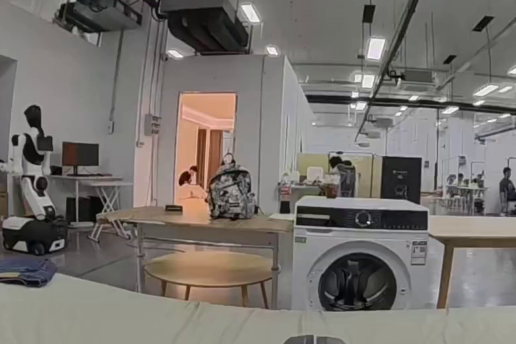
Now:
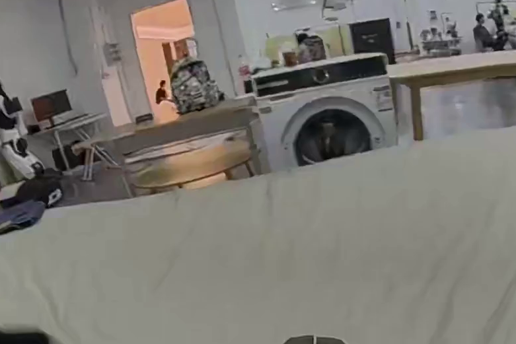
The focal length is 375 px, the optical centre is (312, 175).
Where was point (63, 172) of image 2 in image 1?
[71, 222]
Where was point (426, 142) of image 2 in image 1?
[461, 312]
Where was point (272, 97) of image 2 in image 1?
[310, 228]
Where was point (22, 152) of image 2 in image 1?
[39, 191]
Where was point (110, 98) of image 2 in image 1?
[137, 167]
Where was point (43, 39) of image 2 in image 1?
[91, 88]
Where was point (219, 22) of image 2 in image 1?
[260, 126]
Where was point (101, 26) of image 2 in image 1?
[149, 95]
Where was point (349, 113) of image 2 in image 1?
[382, 260]
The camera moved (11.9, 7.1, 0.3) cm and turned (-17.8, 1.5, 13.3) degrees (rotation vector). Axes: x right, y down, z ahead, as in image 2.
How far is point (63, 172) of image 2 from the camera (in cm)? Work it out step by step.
In image 1: (71, 222)
Lens distortion: too large to triangulate
Estimated depth ≈ 490.7 cm
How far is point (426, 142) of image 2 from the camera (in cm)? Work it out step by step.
In image 1: (461, 312)
Lens distortion: too large to triangulate
Estimated depth ≈ 113.6 cm
